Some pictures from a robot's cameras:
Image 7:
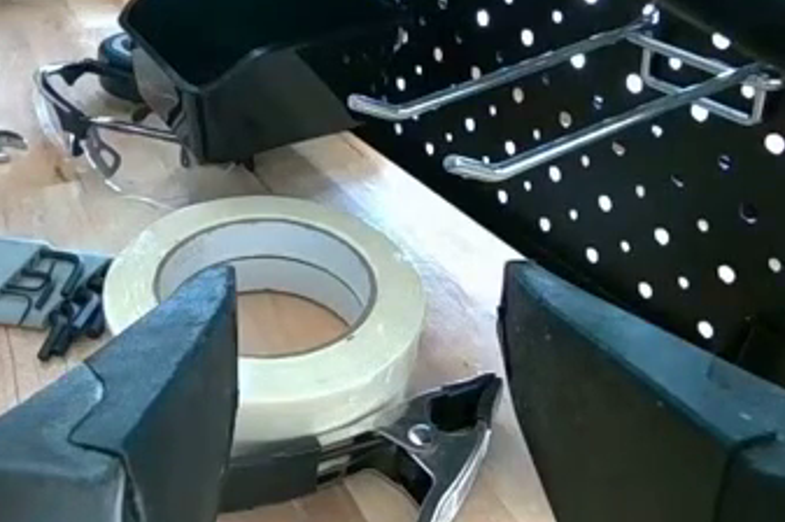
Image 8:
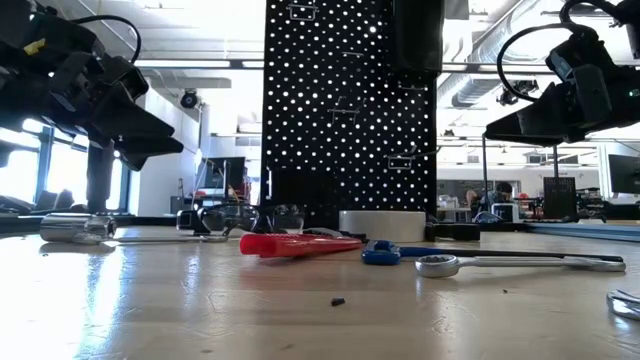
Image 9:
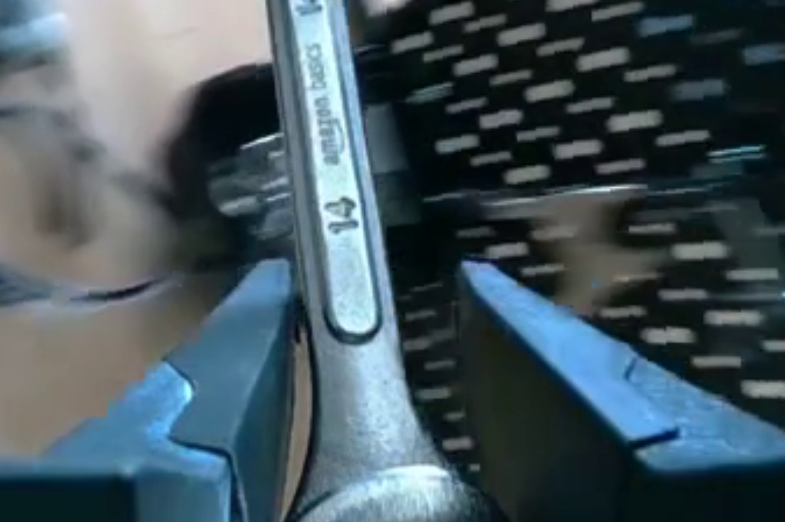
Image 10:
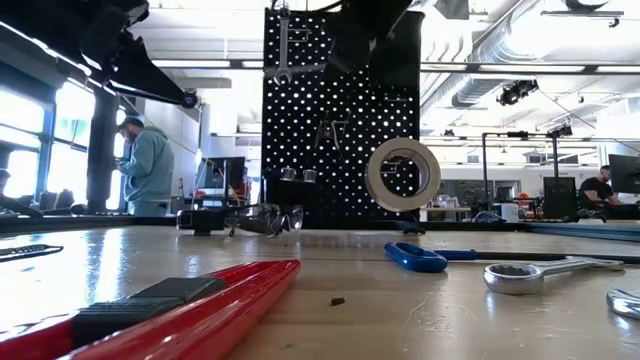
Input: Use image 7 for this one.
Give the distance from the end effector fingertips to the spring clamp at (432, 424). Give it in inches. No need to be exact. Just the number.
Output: 7
